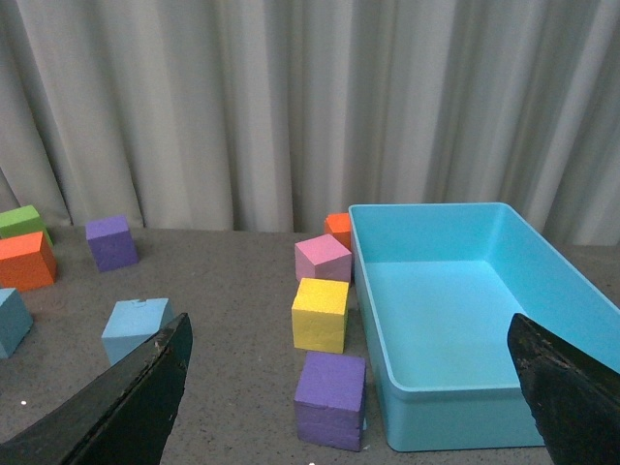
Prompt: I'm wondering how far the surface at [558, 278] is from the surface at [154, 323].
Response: Somewhere around 46.1 cm.

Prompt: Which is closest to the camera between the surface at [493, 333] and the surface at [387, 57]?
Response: The surface at [493, 333] is closer.

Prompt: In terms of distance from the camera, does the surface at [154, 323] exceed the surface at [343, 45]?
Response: no

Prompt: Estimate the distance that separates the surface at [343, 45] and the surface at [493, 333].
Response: Estimated: 45.3 cm.

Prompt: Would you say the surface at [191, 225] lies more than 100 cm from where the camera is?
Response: no

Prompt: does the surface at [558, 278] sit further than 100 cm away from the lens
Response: no

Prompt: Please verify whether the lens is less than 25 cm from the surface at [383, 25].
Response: no

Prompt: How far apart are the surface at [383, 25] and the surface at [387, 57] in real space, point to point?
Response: It comes to 4.7 cm.

